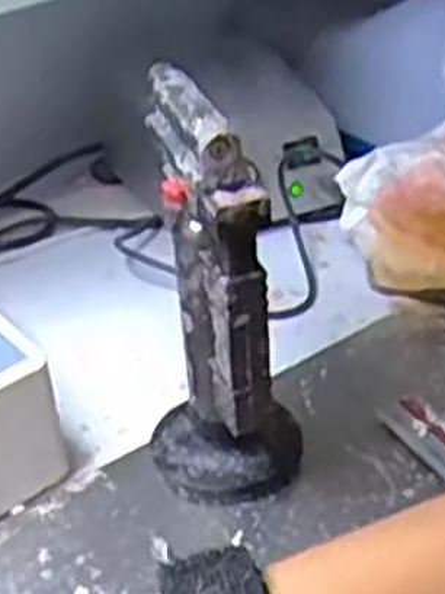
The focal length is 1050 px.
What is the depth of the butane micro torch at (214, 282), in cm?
38.6
